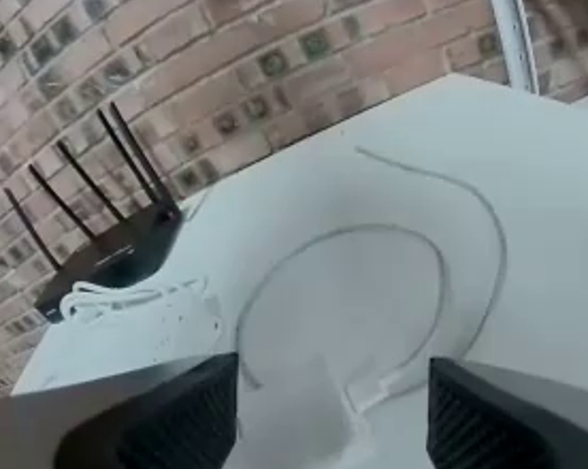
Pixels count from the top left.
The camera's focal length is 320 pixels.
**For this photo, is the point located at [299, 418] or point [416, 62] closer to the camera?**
The point located at [299, 418].

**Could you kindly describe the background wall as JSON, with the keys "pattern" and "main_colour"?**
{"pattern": "brick", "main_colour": "reddish-brown"}

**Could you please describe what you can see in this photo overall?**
A black device with several upright antennas, which looks like a router, stands on a pale surface in front of a brick-patterned wall. A bundled white cable lies near it, and a thin grey cable curves across the surface. Dark gripper fingers show at the bottom edge of the photo.

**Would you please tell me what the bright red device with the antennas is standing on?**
The device with the antennas is actually black, and it is standing on a pale, whitish surface.

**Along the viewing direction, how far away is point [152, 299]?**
Approx. 14.1 inches.

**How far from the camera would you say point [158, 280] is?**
Approx. 16.1 inches.

